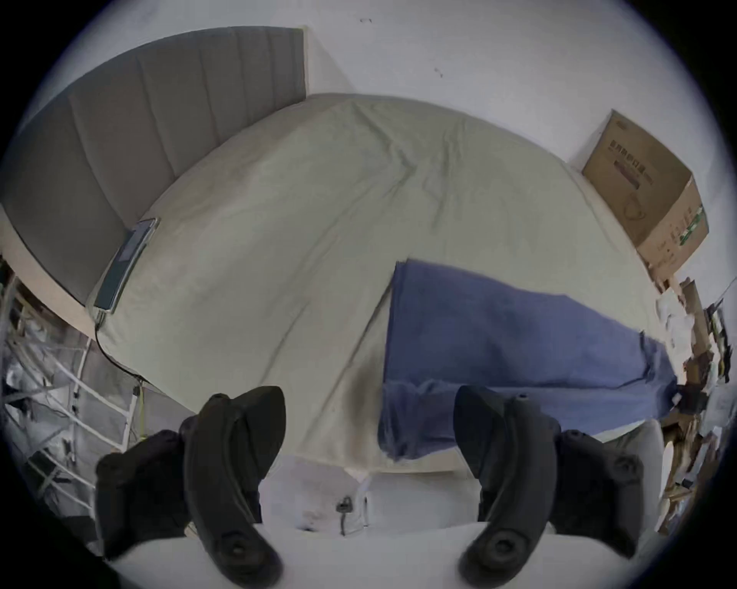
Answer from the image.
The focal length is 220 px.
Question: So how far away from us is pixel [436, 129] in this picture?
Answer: 47.3cm.

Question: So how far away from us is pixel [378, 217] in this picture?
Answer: 25.0cm.

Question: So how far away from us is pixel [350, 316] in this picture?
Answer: 18.2cm.

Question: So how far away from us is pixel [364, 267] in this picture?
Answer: 21.0cm.

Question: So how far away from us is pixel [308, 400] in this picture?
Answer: 14.6cm.

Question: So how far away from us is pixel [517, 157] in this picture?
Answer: 46.7cm.

